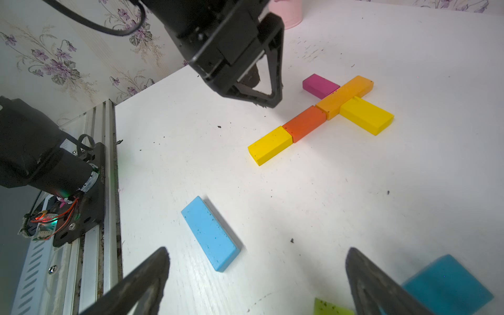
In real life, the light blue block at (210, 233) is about 8.6 cm long.
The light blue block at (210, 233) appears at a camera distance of 20.0 cm.
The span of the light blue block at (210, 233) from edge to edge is 2.9 cm.
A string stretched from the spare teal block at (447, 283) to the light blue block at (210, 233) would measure 20.7 cm.
